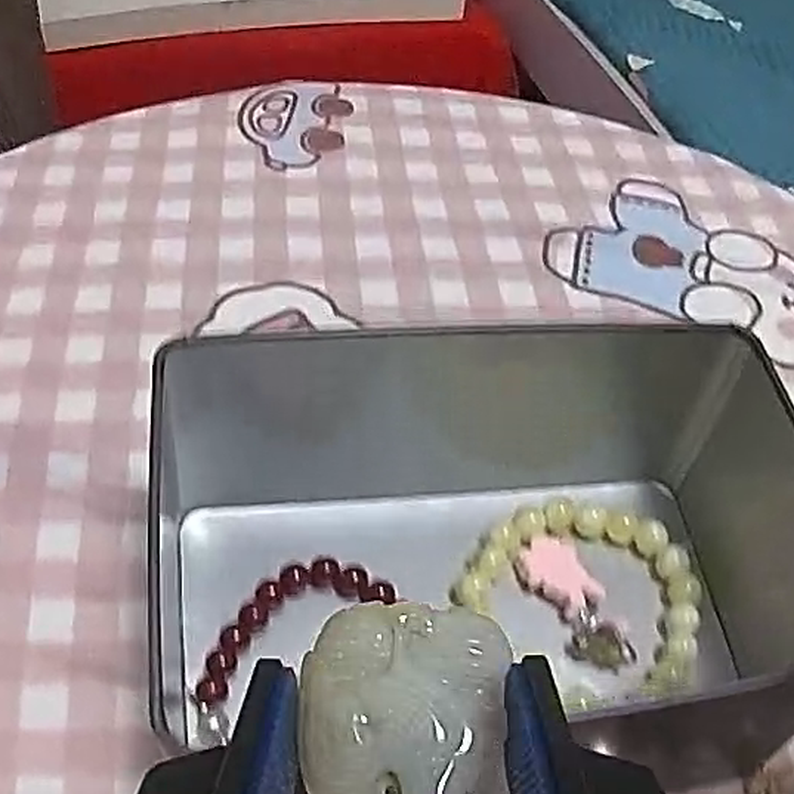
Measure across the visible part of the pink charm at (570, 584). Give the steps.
True size ~ 2.6 cm
Edges: (526, 546), (597, 608)
Size in pixels = sqrt((597 - 526)**2 + (608 - 546)**2) = 94 px
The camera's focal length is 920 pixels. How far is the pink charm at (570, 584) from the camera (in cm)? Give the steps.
Depth = focal length * true size / size in pixels = 920 * 2.6 / 94 = 25.4 cm
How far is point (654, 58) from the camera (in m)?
1.07
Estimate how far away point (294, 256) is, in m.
0.32
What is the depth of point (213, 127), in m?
0.36
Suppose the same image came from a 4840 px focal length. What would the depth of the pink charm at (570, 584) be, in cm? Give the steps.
Depth = focal length * true size / size in pixels = 4840 * 2.6 / 94 = 133.9 cm
